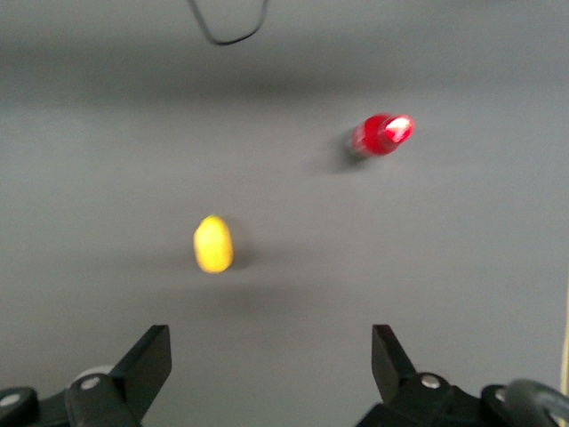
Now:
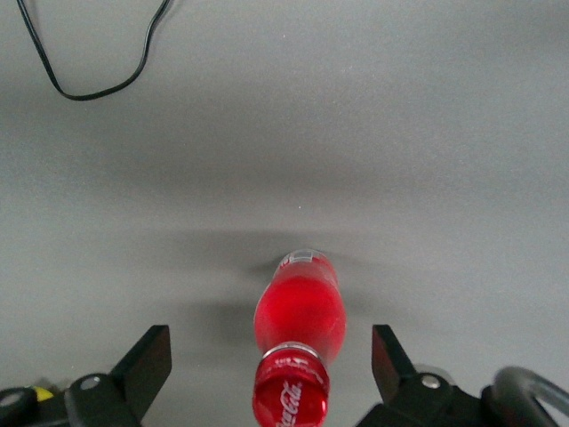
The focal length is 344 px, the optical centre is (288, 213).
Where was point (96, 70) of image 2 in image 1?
[232, 27]
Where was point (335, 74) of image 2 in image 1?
[374, 20]
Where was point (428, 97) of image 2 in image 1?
[427, 30]
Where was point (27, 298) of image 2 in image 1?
[198, 170]
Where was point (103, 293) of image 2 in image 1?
[245, 162]
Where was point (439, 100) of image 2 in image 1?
[433, 32]
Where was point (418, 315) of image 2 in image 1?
[427, 157]
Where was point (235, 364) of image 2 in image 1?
[326, 196]
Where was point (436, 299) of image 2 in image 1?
[437, 147]
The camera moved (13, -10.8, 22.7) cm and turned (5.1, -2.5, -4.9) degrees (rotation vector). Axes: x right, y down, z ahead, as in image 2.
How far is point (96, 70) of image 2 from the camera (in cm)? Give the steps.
In image 1: (232, 27)
Lens distortion: small
With the camera's turn undone = (232, 27) rotated by (-5.1, 2.5, 4.9) degrees = (263, 62)
Disparity in x = 263 − 96 = 167 px
Pixels from centre = 263 − 288 = -25 px
Depth = (focal length × move right − pixels from centre × move ahead) ÷ disparity = (344 × 13 − (-25) × 22.7) ÷ 167 = (4472 − (-567.5)) ÷ 167 = 5039.5 ÷ 167 = 30.2 cm
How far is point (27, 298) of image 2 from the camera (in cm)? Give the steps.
In image 1: (198, 170)
Lens distortion: small
With the camera's turn undone = (198, 170) rotated by (-5.1, 2.5, 4.9) degrees = (217, 194)
Disparity in x = 217 − 27 = 190 px
Pixels from centre = 217 − 288 = -71 px
Depth = (focal length × move right − pixels from centre × move ahead) ÷ disparity = (344 × 13 − (-71) × 22.7) ÷ 190 = (4472 − (-1611.7)) ÷ 190 = 6083.7 ÷ 190 = 32.0 cm
